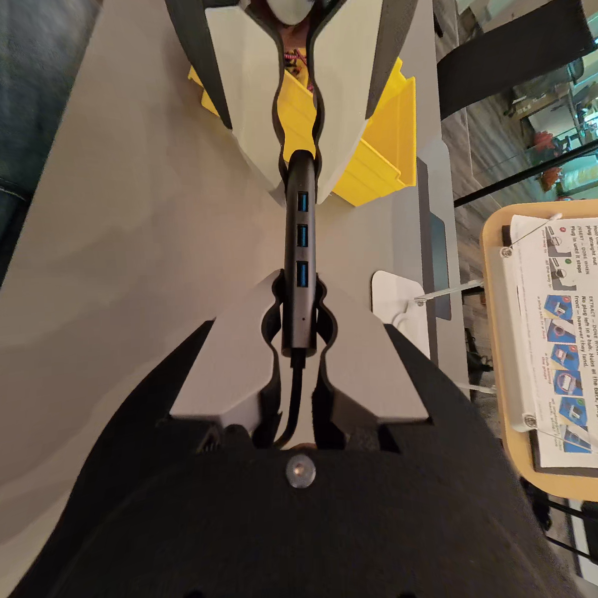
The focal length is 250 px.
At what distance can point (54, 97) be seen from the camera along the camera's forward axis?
0.237 meters

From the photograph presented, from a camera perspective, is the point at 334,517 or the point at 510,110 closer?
the point at 334,517

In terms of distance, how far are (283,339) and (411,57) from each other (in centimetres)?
95.8

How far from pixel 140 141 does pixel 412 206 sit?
0.513 metres

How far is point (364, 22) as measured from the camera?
0.098 m

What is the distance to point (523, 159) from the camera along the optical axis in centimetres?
442.9

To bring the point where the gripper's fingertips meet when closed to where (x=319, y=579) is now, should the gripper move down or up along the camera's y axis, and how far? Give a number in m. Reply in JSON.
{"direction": "down", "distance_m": 0.057}

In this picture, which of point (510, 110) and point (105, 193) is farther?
point (510, 110)

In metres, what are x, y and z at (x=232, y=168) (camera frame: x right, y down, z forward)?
(-0.081, -0.158, 0.304)

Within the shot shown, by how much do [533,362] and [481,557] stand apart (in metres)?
0.334

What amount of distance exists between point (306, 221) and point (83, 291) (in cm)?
20.0

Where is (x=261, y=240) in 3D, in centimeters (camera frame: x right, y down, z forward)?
(-4.6, -7.2, 31.3)

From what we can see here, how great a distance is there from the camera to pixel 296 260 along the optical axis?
11.5 cm

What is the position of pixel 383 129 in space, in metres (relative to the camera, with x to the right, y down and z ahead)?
(0.144, -0.288, 0.427)

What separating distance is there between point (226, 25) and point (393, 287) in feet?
1.384

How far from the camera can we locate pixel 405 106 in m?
0.402

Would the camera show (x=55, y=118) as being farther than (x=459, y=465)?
Yes

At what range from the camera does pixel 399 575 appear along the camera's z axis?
3.8 cm

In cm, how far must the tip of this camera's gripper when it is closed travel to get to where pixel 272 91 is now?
8.9

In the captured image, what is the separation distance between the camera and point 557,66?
2.540ft

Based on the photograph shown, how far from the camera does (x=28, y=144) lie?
0.744 ft

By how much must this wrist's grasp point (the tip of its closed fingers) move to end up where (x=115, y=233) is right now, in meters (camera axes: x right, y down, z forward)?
(-0.164, -0.043, 0.071)

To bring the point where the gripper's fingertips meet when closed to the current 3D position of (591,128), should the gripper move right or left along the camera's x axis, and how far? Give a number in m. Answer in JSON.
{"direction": "right", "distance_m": 5.052}

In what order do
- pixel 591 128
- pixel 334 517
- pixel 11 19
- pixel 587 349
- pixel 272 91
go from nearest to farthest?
1. pixel 334 517
2. pixel 272 91
3. pixel 11 19
4. pixel 587 349
5. pixel 591 128

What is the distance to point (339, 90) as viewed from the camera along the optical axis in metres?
0.114

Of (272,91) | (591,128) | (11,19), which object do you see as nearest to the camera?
(272,91)

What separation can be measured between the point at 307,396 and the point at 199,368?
0.266 meters
